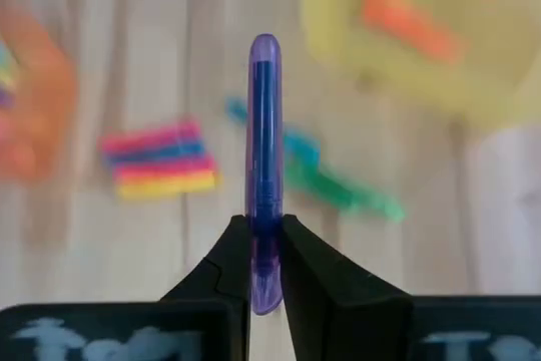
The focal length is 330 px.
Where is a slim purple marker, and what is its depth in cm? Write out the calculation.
Position in the image: (263, 182)
Endpoints: (263, 34), (263, 314)
Apparent size = 314 - 34 = 280 px
True size ≈ 8.7 cm
Depth = focal length * true size / apparent size = 330 * 8.7 / 280 = 10.3 cm
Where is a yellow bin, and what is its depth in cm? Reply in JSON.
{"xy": [497, 88], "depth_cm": 24.9}
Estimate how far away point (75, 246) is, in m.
0.266
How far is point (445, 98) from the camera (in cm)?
25.3
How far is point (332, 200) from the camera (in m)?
0.250
